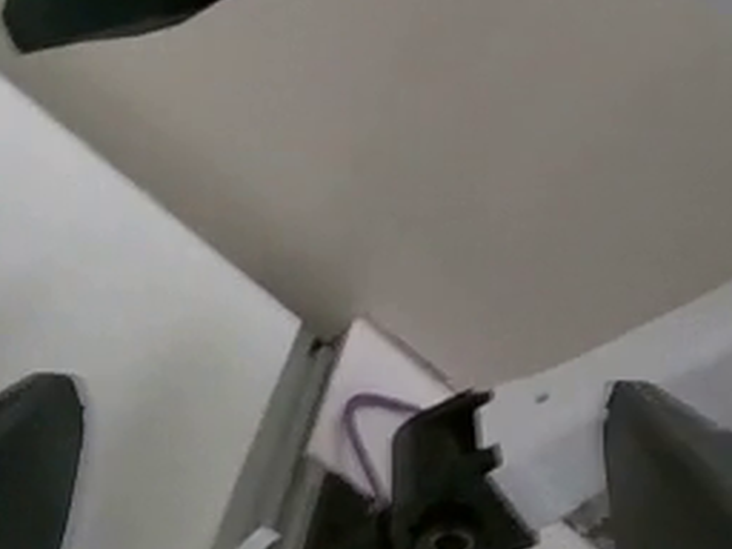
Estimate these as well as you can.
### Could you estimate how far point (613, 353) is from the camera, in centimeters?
55.5

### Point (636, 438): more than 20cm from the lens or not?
No

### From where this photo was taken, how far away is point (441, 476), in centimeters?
56.0

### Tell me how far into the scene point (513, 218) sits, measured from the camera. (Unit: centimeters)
83.9

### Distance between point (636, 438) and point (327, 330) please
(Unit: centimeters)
76.7

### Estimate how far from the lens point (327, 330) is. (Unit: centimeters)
89.4

